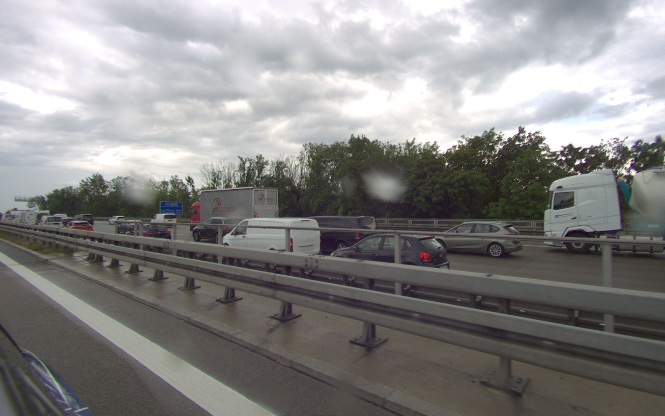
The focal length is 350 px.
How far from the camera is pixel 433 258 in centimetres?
912

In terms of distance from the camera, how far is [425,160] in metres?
35.6

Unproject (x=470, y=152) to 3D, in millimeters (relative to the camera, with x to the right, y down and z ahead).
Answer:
(14300, -5296, 34571)

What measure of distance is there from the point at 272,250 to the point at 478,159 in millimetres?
28321

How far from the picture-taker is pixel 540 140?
3413 centimetres

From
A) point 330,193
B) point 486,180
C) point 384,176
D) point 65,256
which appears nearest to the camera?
point 65,256

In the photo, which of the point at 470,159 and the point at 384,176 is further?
the point at 384,176

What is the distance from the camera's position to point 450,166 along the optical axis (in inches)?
1469

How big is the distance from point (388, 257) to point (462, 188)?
25.4m

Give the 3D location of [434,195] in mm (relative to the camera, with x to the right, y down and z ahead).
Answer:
(10117, -1059, 32700)

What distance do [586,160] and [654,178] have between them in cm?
2574

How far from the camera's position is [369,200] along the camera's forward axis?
141 ft

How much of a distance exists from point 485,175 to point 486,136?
22.5 feet

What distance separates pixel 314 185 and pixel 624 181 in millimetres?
62338

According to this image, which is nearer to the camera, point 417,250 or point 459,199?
point 417,250

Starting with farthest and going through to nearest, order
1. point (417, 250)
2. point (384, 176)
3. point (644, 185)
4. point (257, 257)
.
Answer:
point (384, 176) → point (644, 185) → point (257, 257) → point (417, 250)

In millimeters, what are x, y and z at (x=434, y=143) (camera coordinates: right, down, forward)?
(14060, -8146, 45314)

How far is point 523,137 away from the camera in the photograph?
35250mm

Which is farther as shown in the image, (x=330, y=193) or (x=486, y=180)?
(x=330, y=193)

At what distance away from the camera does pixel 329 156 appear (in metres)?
66.6

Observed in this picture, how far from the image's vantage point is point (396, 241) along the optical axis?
16.6 ft

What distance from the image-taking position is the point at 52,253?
1177cm

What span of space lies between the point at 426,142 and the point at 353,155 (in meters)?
10.7
